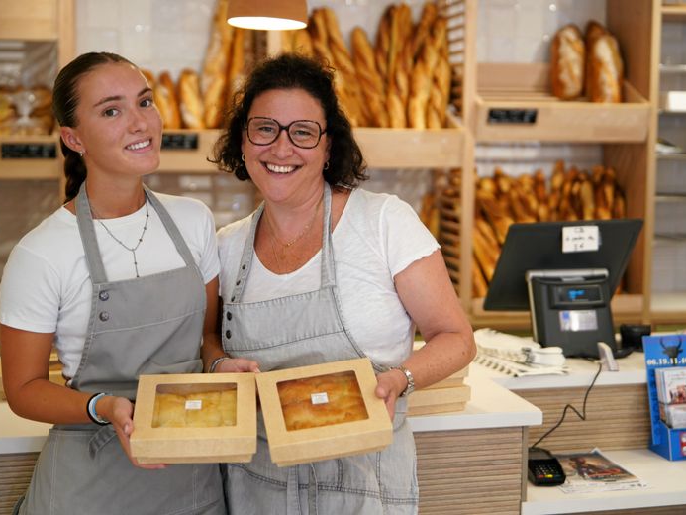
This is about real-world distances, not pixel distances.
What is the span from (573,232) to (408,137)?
1.13 meters

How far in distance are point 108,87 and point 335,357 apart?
643mm

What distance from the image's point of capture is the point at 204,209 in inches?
69.5

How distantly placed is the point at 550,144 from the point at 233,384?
9.45 ft

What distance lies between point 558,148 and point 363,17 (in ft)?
3.53

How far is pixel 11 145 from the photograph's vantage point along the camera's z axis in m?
3.27

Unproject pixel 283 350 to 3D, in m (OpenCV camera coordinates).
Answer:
(-0.11, 0.18, 1.73)

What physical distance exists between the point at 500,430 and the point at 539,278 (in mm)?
664

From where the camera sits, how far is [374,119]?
3584 millimetres

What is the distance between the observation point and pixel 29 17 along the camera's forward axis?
326 centimetres

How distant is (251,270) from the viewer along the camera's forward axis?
1.79 m

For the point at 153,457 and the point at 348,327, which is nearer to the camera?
the point at 153,457

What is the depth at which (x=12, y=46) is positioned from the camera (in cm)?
361

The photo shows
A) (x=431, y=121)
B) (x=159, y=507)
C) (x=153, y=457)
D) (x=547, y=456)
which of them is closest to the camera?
(x=153, y=457)

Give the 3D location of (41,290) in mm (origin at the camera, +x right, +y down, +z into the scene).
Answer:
(-512, 56, 1516)

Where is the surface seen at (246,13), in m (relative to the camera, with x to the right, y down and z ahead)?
(-0.23, -0.59, 2.16)

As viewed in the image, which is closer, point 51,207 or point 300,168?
point 300,168

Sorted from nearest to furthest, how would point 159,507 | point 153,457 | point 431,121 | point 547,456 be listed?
point 153,457 → point 159,507 → point 547,456 → point 431,121

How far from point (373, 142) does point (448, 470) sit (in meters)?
1.75

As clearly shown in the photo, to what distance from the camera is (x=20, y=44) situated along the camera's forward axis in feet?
11.9

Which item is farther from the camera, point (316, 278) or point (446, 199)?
point (446, 199)

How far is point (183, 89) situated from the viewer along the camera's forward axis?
3528 mm

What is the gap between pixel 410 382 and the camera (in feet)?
5.28
